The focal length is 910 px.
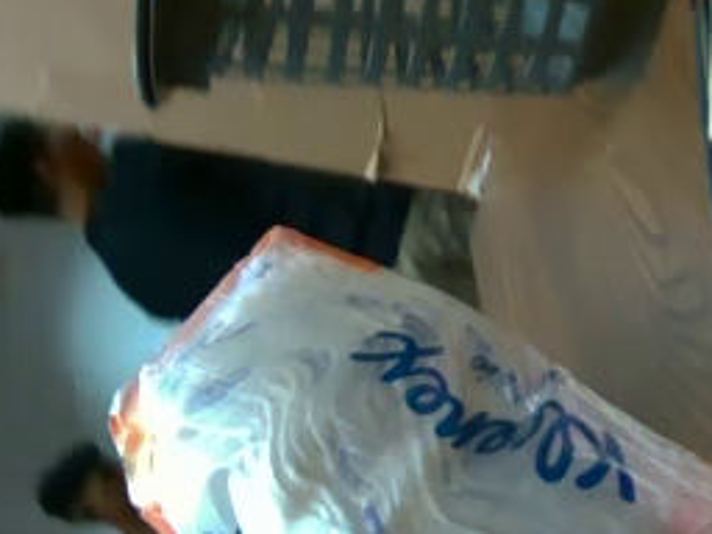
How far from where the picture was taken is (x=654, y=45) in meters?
0.520

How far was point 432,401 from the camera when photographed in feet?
0.265

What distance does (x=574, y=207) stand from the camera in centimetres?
63.4

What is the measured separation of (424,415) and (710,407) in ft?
1.121

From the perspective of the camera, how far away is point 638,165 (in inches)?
20.53

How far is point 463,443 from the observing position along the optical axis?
0.077 m

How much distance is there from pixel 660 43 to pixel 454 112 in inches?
15.68

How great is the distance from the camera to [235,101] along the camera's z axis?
3.076 feet

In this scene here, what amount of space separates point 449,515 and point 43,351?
3.556m

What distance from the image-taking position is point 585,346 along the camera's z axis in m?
0.562

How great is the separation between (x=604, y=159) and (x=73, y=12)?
0.646m

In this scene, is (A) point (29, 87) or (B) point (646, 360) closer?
(B) point (646, 360)

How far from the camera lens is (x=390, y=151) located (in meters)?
0.938

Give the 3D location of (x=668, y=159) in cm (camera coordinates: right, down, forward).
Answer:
(16.9, -5.7, 47.9)

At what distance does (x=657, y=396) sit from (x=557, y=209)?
26.0cm

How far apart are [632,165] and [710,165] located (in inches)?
4.99

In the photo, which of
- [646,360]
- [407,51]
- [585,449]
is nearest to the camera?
[585,449]

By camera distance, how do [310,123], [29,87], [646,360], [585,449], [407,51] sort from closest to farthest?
[585,449] < [646,360] < [407,51] < [310,123] < [29,87]

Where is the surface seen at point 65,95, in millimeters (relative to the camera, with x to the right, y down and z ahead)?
(-322, -189, 1049)

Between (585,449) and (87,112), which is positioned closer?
(585,449)

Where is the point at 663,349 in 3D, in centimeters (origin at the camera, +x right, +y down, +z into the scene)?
(15.5, 4.1, 44.1)

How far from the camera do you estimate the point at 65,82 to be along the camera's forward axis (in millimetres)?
1038

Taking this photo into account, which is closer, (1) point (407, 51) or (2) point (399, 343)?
(2) point (399, 343)
